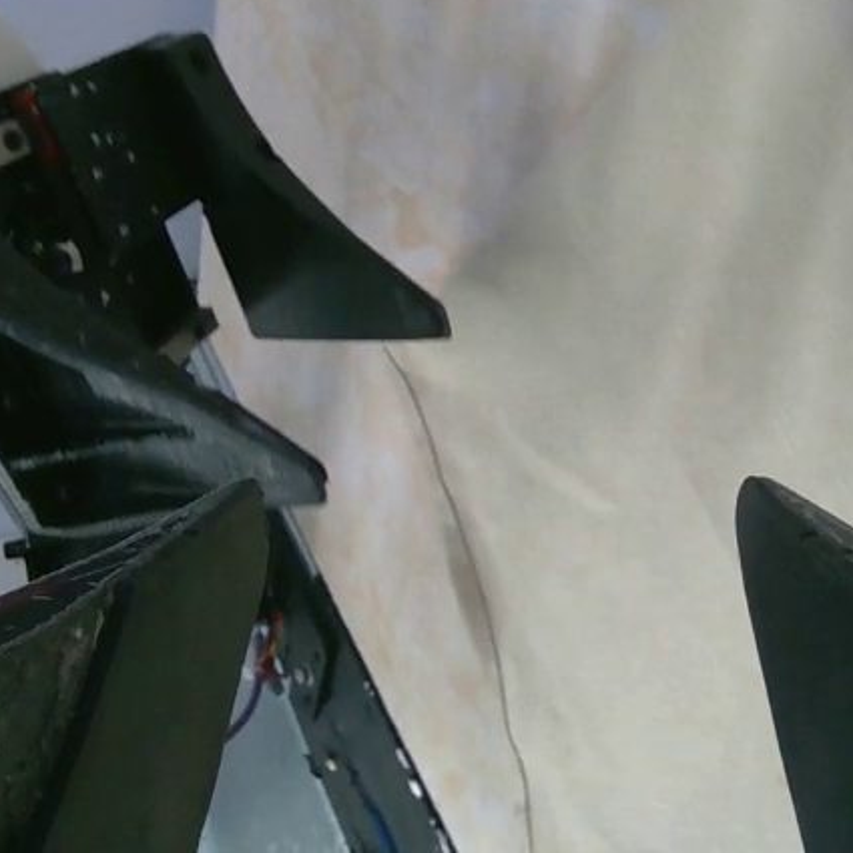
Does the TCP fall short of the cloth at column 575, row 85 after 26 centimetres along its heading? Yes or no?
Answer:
No.
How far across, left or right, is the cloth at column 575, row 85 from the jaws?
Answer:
Right by 2.0 centimetres.
